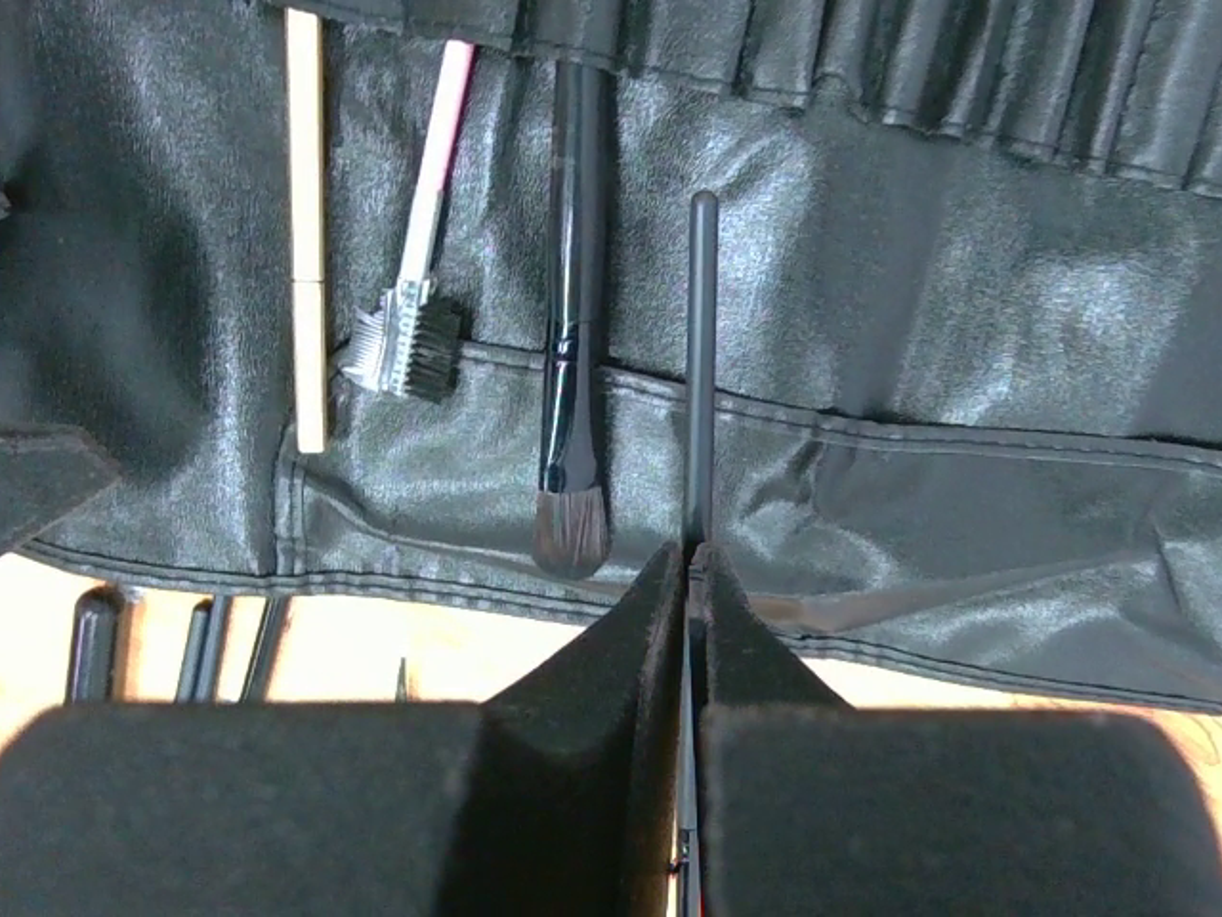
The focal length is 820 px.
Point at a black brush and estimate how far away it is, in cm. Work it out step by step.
Pixel: (575, 530)
Edge pixels: (570, 578), (593, 70)
Size in pixels = sqrt((593 - 570)**2 + (578 - 70)**2) = 509 px
Actual size ~ 11.4 cm
Distance from the camera = focal length * actual size / size in pixels = 820 * 11.4 / 509 = 18.4 cm
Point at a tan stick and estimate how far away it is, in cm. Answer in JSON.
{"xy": [304, 85], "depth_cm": 16.7}
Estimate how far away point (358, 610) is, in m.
0.221
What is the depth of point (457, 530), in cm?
20.5
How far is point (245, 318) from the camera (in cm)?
18.5
